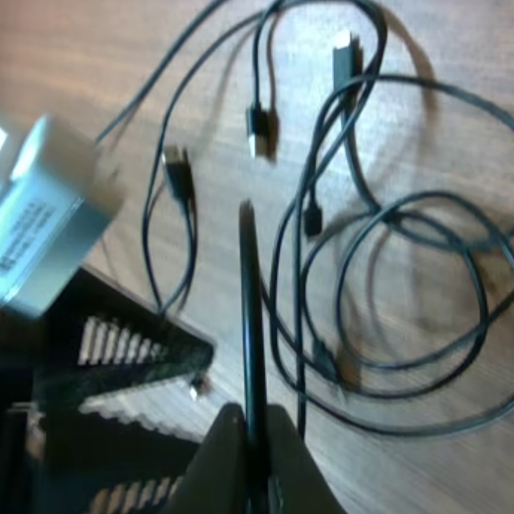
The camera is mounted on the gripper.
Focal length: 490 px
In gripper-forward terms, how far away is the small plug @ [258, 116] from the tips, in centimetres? 22.3
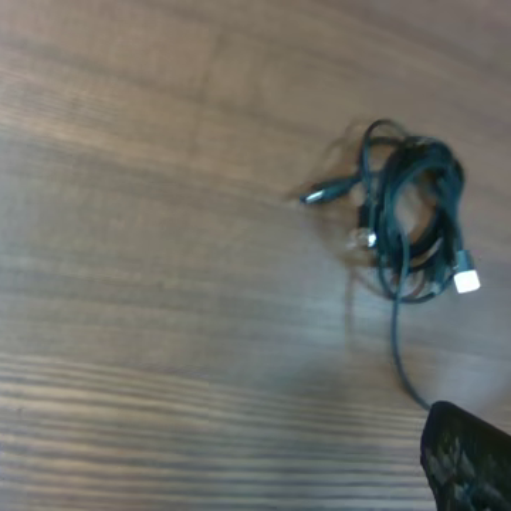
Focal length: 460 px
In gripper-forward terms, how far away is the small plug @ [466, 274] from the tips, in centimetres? 23.1
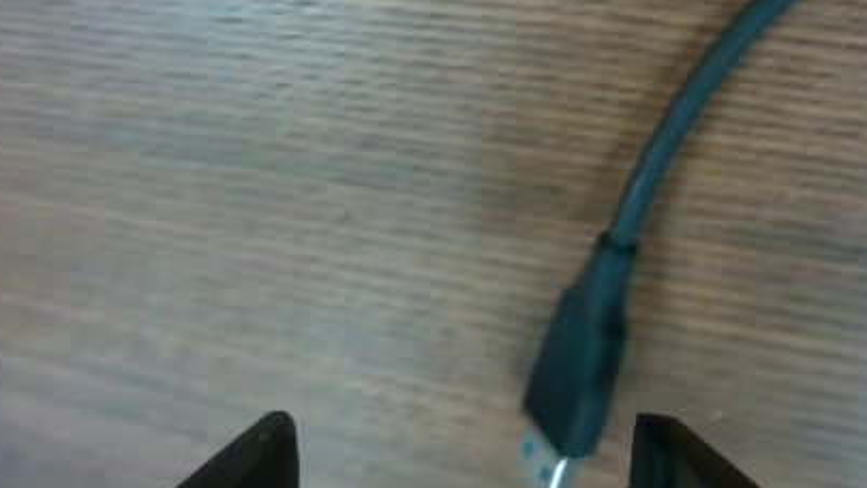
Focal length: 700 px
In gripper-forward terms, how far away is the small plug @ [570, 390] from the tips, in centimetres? 2.3
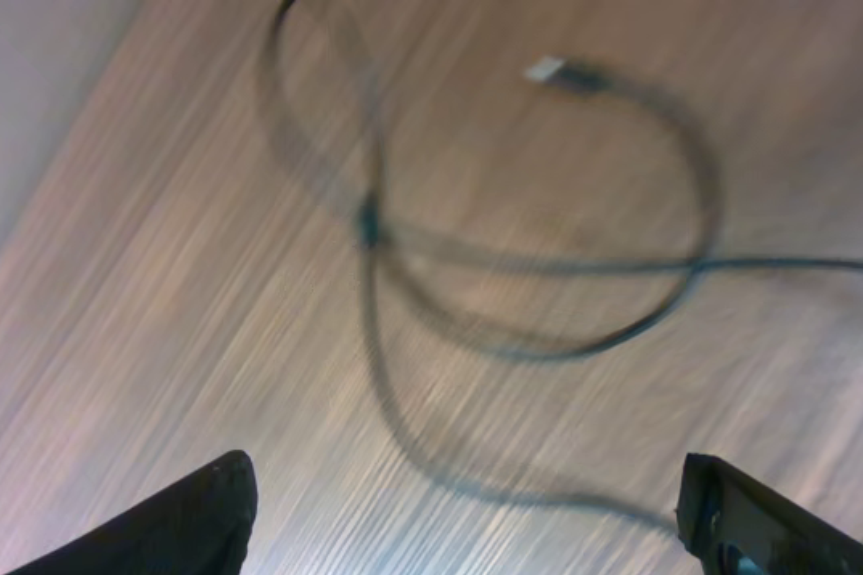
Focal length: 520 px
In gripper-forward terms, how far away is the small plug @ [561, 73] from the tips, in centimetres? 19.9
